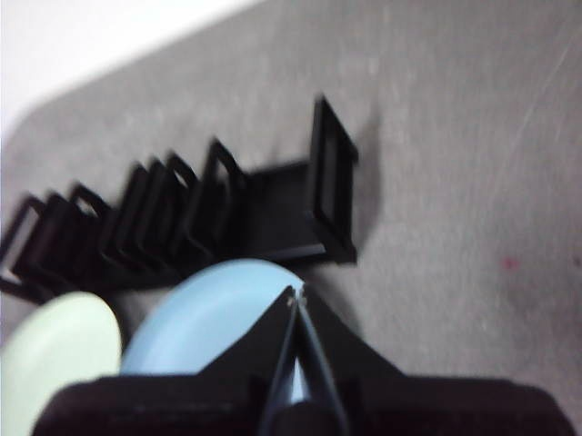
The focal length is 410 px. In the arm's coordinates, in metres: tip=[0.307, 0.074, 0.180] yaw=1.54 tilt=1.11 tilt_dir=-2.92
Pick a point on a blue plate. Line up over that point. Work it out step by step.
Blue plate: at (206, 313)
Where the gripper would land: (419, 418)
Gap right in the picture ≈ -0.158 m
Gap up in the picture ≈ 0.091 m
Picture right, in the arm's axes = (cos(yaw), sin(yaw)) = (cos(1.54), sin(1.54)) = (0.031, 1.000)
Picture up, in the arm's axes = (-sin(yaw), cos(yaw)) = (-1.000, 0.031)
Move = gap right × picture right + gap up × picture up = -0.158 × (0.031, 1.000) + 0.091 × (-1.000, 0.031) = (-0.096, -0.155) m
New position = tip + move = (0.307, 0.074) + (-0.096, -0.155) = (0.211, -0.081) m
Distance to move = √((-0.096)² + (-0.155)²) = 0.182 m
Already lined up (within 0.02 m)? 0.182 ≥ 0.02, so no
